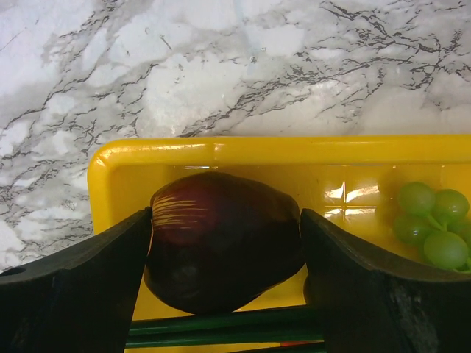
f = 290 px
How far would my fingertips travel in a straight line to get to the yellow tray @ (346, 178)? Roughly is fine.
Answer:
3 in.
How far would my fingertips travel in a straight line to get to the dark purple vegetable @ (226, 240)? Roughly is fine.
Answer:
1 in.
